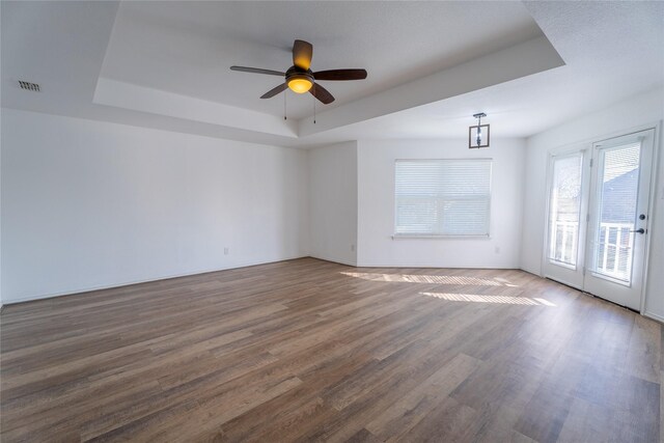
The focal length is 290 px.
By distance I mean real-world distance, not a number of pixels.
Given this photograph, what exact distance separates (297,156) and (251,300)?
3.71 m

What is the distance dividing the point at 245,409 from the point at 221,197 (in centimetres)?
423

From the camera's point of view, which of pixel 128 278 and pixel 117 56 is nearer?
pixel 117 56

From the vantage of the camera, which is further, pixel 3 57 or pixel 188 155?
pixel 188 155

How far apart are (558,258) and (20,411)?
618cm

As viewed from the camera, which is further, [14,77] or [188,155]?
[188,155]

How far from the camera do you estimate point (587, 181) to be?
398 cm

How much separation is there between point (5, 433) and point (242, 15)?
3.18 meters

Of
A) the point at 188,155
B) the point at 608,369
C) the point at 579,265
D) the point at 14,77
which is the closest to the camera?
the point at 608,369

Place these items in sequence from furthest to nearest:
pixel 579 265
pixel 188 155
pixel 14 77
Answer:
pixel 188 155 > pixel 579 265 > pixel 14 77

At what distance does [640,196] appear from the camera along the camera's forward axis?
3285 mm

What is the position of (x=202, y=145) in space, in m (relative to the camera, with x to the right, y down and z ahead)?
(-2.31, -1.35, 5.11)

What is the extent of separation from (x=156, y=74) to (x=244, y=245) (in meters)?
3.26

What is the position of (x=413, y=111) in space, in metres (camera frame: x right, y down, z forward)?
(1.08, -1.45, 3.78)

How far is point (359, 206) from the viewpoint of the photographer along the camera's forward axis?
5.60 metres

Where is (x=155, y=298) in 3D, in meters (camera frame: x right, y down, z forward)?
(-2.39, 1.04, 3.86)

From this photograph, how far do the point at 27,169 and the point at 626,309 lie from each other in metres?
7.61

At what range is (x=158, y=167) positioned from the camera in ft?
15.4

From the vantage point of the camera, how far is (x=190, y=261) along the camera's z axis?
5.07 m

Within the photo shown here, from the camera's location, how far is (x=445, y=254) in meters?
5.48

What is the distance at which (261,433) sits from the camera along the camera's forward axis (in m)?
1.63

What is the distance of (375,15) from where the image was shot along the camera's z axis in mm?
2322

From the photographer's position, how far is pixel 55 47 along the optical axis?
7.46 ft
